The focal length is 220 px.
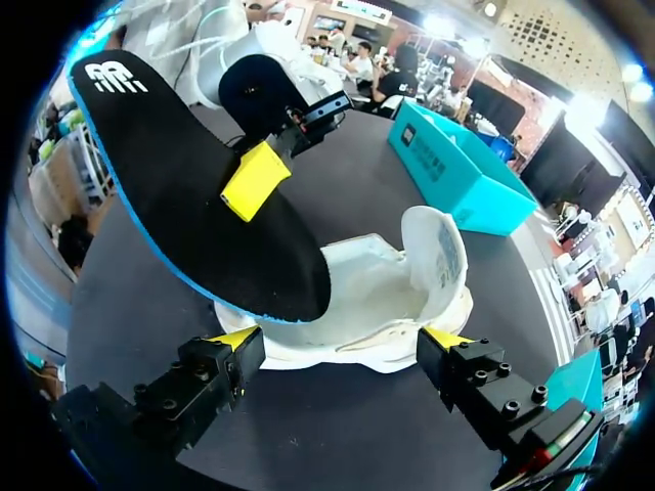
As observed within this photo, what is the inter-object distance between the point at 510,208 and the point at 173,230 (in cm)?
54.5

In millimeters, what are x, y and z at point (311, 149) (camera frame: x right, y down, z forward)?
(-66, -222, 431)

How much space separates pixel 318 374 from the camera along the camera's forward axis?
0.196 metres

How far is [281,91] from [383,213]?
26.8 cm

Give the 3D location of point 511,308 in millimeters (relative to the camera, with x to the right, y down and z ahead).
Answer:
(348, 117, 331)

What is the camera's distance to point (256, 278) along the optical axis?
99 mm

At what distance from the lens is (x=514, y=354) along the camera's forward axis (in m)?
0.268

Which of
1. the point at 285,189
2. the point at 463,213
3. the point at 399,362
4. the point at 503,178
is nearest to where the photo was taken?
the point at 399,362

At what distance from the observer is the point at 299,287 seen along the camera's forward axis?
0.426ft

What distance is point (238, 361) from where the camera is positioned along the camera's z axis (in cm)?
7.5

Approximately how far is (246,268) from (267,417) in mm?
167

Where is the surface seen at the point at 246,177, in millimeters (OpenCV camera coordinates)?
(-49, -38, 98)

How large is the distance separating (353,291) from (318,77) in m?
0.250

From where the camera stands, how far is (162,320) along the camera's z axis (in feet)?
0.557

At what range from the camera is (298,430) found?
155 mm

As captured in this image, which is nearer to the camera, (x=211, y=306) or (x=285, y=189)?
(x=211, y=306)

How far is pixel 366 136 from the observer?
1.828 ft

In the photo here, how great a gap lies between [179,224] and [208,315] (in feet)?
0.565

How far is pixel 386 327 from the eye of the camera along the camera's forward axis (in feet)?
0.414

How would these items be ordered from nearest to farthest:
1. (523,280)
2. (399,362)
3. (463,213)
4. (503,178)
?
1. (399,362)
2. (463,213)
3. (523,280)
4. (503,178)

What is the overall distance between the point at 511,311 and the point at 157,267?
23.71 inches

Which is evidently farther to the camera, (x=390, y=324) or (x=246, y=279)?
(x=390, y=324)

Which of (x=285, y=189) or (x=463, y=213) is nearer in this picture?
(x=285, y=189)
